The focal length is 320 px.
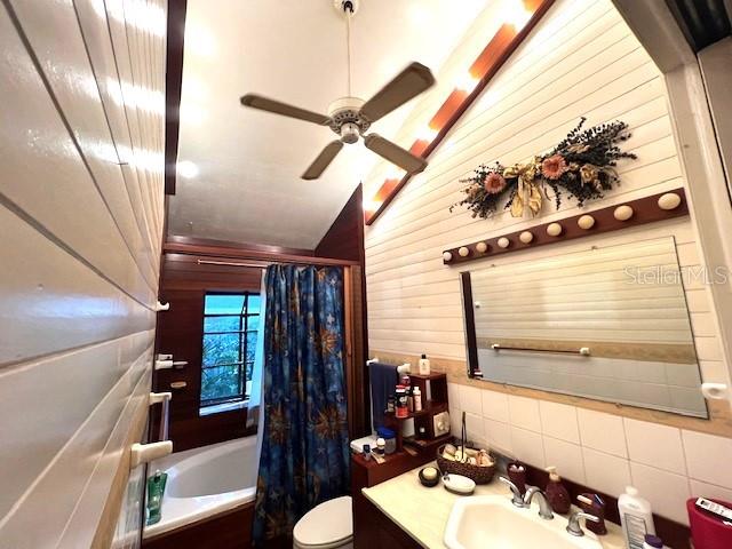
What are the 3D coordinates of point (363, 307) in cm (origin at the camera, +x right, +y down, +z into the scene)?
(-3, 30, 286)

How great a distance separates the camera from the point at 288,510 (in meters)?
2.22

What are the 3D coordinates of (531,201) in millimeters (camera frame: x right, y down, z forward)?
(813, -357, 1557)

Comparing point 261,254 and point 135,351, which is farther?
point 261,254

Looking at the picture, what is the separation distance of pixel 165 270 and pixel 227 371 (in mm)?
1090

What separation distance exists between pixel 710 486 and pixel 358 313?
222 cm

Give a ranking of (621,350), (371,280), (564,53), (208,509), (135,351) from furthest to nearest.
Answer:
(371,280)
(208,509)
(564,53)
(621,350)
(135,351)

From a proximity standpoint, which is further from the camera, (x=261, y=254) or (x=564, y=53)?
(x=261, y=254)

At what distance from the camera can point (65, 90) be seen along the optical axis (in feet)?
0.78

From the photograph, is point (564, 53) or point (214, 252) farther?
point (214, 252)

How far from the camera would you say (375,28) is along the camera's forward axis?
1.88m

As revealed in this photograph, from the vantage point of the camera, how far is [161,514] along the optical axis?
185 cm

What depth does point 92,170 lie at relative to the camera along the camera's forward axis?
0.31 m

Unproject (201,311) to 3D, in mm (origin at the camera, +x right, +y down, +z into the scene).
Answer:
(-1479, 335, 2850)

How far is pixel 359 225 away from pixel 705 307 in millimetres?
2332

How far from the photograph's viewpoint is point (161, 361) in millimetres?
2281

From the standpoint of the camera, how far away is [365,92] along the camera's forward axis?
7.45ft

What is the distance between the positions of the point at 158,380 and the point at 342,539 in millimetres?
1862

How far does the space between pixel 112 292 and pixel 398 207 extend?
2.22 meters

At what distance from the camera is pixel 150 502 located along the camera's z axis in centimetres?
186

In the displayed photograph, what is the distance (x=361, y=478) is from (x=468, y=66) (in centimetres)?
248

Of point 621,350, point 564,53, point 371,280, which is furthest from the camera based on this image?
point 371,280

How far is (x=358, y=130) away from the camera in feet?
4.77
